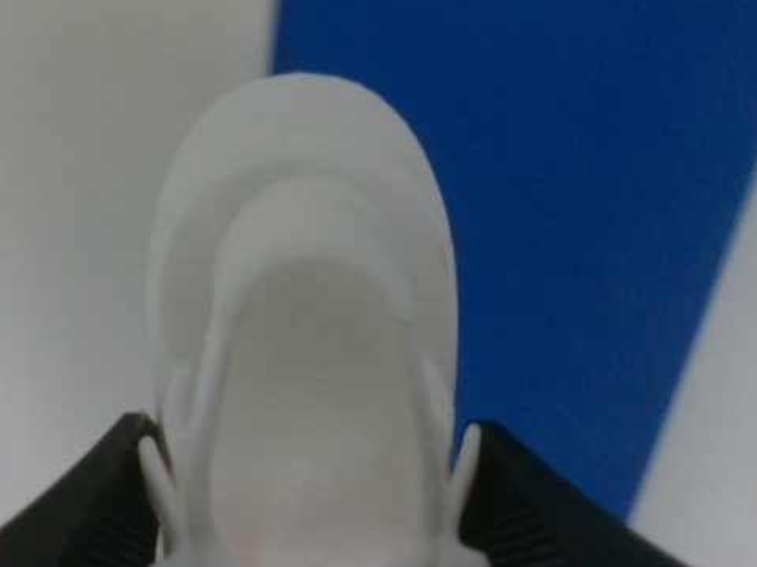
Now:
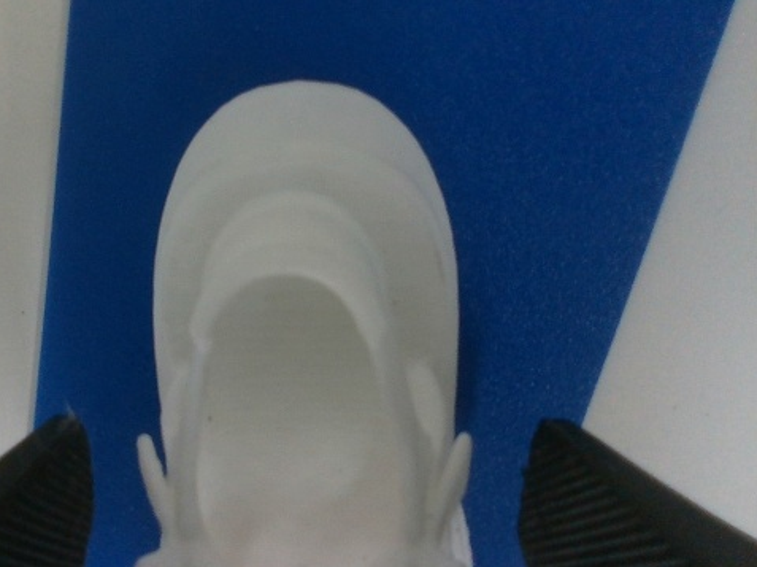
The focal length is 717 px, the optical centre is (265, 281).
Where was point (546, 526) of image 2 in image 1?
on the gripper
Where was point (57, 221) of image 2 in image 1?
hidden
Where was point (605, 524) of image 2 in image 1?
on the gripper
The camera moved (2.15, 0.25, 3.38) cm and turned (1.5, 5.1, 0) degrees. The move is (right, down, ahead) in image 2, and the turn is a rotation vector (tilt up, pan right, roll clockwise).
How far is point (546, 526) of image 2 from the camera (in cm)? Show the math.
In image 1: it moves with the camera, so can't triangulate
Depth ≈ 10.9 cm
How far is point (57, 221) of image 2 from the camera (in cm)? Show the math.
In image 1: hidden, so can't triangulate
Depth ≈ 15.3 cm
